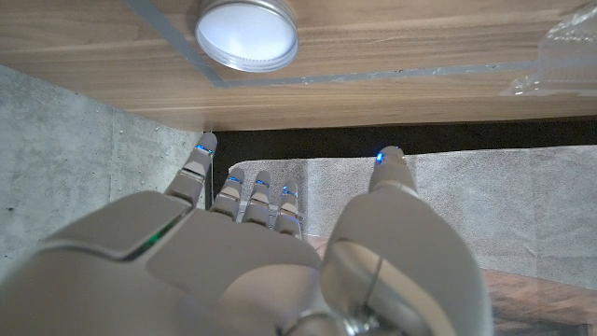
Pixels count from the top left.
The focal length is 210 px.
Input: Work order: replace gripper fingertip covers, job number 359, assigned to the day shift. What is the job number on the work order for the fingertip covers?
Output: Job number 359
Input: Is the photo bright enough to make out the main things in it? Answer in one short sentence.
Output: Yes, the scene is lit well enough to see the main things clearly.
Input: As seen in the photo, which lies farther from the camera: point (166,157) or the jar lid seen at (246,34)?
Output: point (166,157)
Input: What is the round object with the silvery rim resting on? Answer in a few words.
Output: A wood-grain surface
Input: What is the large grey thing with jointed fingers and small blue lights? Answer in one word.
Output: Hand
